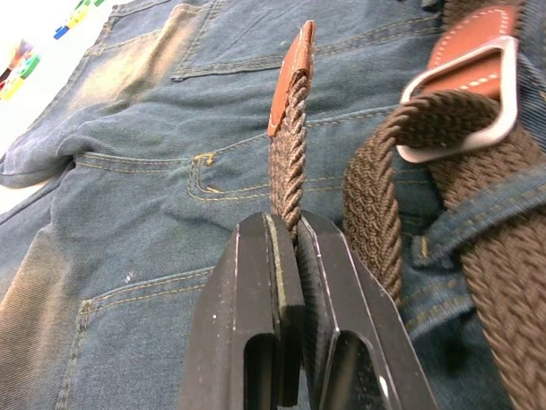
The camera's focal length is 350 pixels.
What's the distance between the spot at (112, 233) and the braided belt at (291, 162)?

0.180 metres

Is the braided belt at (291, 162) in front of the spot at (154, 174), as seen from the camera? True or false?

true

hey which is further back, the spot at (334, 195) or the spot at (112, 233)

the spot at (112, 233)

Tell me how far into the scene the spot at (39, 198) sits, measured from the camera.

0.311 metres

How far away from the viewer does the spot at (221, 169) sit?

0.206 metres

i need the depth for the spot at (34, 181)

0.339 metres

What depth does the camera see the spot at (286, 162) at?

0.097 metres

